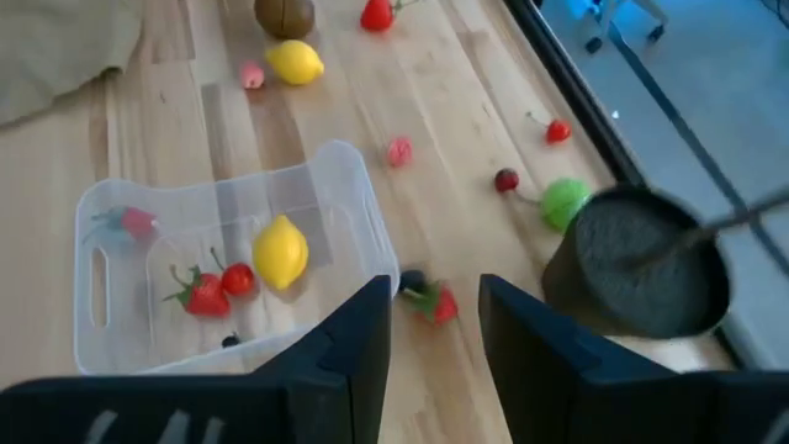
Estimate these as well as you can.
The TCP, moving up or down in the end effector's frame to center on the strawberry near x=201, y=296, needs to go 4 in down.
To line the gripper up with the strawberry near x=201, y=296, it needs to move 6 in to the left.
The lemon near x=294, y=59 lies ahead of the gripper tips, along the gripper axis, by 13 in.
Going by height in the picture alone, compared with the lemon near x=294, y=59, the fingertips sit lower.
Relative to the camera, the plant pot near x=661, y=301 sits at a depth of 11 in.
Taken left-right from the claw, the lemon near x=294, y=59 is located 5 in to the left.
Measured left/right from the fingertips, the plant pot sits 7 in to the right.
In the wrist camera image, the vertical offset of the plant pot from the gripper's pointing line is 4 in down.
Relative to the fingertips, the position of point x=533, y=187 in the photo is higher.
